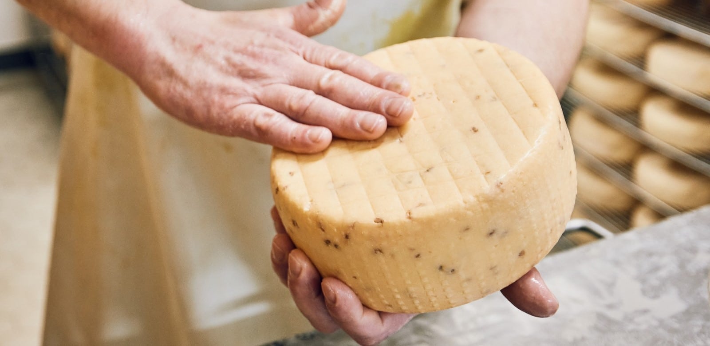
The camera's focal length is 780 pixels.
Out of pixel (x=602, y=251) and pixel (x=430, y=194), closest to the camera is pixel (x=430, y=194).
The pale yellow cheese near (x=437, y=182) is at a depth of 46.6 centimetres.
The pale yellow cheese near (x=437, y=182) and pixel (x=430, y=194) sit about 1.0 centimetres from each other.
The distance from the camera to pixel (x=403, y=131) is 50.3 centimetres.
